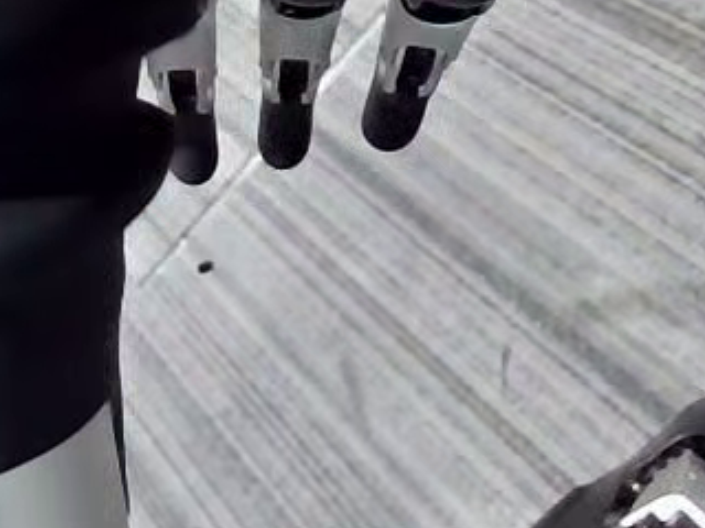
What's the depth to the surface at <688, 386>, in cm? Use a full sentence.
Looking through the camera, the surface at <688, 386> is about 42.0 cm away.
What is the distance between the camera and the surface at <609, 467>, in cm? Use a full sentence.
The range from the camera to the surface at <609, 467> is 42.1 cm.
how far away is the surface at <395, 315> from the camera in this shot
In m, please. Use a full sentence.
Seen from the camera, the surface at <395, 315> lies at a depth of 0.474 m.
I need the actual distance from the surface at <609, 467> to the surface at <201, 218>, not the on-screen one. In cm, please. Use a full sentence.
The straight-line distance between the surface at <609, 467> and the surface at <201, 218> is 33.0 cm.
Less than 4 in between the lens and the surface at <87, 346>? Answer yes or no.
yes
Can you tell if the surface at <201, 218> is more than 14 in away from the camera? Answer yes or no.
yes
